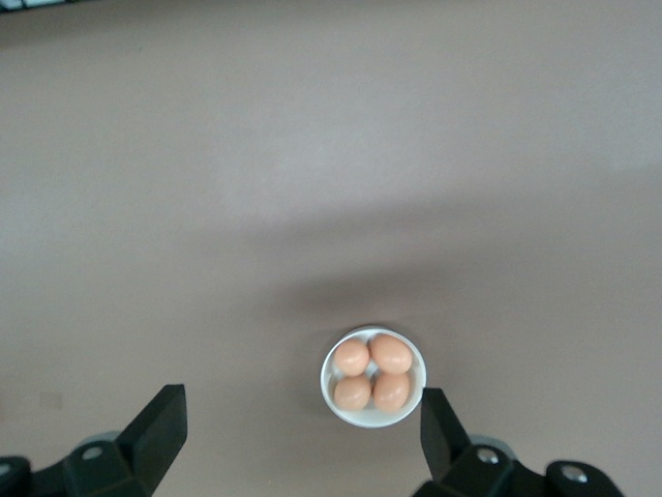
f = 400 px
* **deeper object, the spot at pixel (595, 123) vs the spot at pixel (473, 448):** spot at pixel (595, 123)
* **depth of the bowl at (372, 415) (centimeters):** 47.3
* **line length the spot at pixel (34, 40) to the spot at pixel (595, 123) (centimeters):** 65.0
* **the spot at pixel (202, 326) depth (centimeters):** 49.8
